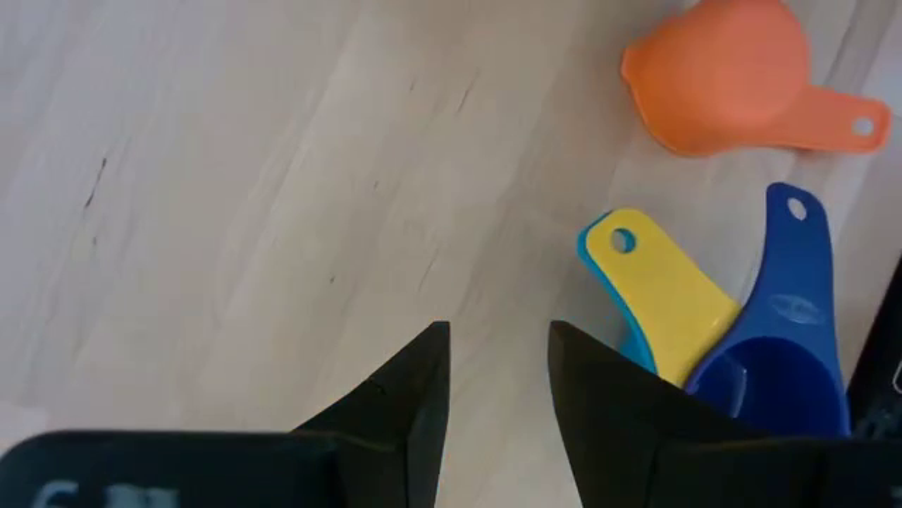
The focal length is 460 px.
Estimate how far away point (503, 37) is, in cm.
21.1
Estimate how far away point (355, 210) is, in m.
0.20
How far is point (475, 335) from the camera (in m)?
0.21
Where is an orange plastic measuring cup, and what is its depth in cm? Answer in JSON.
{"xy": [715, 71], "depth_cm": 19.2}
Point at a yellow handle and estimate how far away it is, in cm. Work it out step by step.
Pixel: (684, 311)
Opposite edges: (589, 231), (708, 349)
Apparent size = √((708 - 589)² + (349 - 231)²) = 168 px
True size ≈ 6.3 cm
Depth = focal length × true size / apparent size = 460 × 6.3 / 168 = 17.2 cm
